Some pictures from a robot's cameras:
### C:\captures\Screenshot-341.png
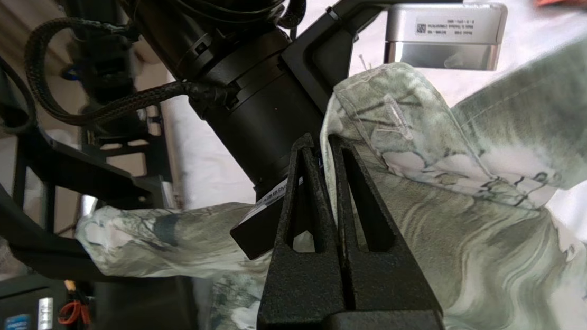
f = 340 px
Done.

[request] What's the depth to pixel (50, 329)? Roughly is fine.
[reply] 409mm
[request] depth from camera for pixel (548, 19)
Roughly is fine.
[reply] 600mm
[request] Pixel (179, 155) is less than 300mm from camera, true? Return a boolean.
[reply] false
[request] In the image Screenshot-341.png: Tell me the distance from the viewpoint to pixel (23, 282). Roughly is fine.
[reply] 431mm
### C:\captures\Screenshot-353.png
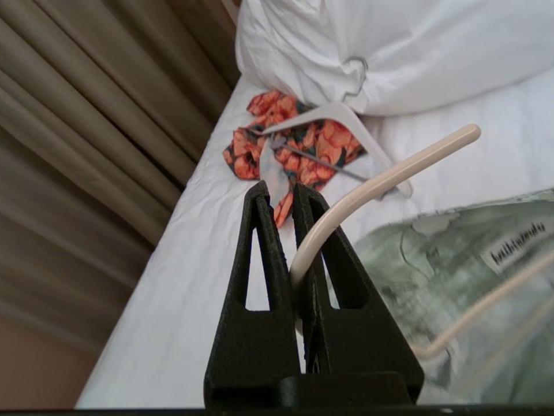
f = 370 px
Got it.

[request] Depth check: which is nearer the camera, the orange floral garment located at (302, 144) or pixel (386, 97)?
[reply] pixel (386, 97)
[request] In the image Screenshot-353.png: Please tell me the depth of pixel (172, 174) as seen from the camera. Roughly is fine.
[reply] 1693mm
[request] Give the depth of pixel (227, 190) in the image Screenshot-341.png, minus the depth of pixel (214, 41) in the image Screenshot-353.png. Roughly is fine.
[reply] -1297mm
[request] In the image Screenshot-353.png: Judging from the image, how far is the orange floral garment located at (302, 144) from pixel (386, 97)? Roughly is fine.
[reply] 217mm
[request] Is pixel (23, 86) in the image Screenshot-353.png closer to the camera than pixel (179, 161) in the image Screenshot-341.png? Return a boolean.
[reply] false
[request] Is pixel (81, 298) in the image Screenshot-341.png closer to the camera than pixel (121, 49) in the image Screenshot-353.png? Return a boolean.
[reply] true
